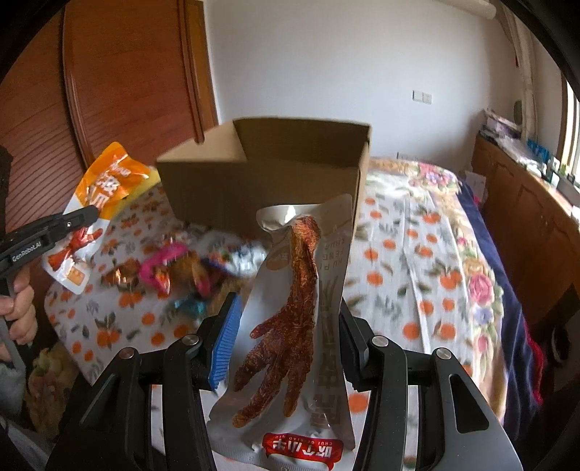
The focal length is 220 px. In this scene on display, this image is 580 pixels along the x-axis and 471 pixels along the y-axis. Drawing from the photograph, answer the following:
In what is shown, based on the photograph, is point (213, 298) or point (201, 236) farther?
point (201, 236)

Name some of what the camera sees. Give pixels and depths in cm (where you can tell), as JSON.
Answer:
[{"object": "silver chicken-foot packet", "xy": [300, 308], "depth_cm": 10.6}, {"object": "box", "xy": [264, 174], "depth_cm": 23.5}, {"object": "orange packet", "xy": [105, 180]}]

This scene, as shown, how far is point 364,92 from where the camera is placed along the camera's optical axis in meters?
1.487

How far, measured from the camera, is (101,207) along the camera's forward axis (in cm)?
16.3

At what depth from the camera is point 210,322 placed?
0.089 metres

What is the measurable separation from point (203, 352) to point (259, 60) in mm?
2230

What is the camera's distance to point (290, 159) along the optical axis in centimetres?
45.8

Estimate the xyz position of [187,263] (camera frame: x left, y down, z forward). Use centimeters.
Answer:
(11.5, 2.7, 24.6)

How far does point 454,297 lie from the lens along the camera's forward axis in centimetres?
21.1

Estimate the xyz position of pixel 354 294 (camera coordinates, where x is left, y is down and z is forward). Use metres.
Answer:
(-0.079, 0.061, 0.237)

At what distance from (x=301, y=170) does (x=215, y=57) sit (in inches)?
90.74

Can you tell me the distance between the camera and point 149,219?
0.388 metres

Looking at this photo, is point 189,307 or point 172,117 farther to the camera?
point 172,117

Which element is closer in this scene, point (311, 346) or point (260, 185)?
point (311, 346)

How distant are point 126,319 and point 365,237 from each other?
0.346m

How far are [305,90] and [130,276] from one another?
1.974 m

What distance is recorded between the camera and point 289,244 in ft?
0.428

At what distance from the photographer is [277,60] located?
149.2 centimetres
